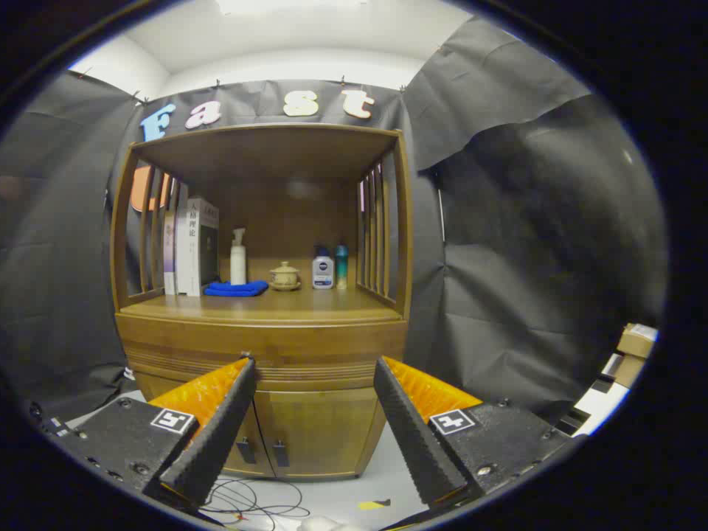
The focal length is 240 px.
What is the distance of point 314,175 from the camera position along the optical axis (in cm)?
61.9

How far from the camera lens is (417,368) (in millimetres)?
985

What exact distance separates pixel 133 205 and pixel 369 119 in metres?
1.411

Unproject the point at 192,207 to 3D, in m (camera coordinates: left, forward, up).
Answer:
(0.388, 0.467, 0.168)

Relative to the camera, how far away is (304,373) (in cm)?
34.9

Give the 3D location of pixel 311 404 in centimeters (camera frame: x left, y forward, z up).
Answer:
(6.7, 35.5, -28.9)

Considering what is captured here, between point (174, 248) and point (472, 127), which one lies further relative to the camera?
point (472, 127)

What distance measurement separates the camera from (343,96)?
1.061 metres

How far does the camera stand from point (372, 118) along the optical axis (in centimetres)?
110.1

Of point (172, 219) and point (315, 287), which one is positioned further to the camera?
point (315, 287)

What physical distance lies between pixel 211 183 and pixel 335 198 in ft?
1.301

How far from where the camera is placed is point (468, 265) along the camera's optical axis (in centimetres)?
87.1

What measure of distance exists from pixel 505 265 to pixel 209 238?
941 millimetres

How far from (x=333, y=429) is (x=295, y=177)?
2.420 feet

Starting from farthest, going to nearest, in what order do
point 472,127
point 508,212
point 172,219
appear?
point 508,212
point 472,127
point 172,219

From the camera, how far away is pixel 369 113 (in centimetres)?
109.7

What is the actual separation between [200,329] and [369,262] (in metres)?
0.440

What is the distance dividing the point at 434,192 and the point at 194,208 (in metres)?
0.972

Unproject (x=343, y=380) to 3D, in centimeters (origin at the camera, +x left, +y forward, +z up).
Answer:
(1.2, 36.3, -22.7)

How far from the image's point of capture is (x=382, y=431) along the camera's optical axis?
1.318 ft

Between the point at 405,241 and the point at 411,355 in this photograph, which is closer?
the point at 405,241

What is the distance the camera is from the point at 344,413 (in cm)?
37.1

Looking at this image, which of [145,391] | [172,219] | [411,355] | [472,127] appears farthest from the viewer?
[411,355]
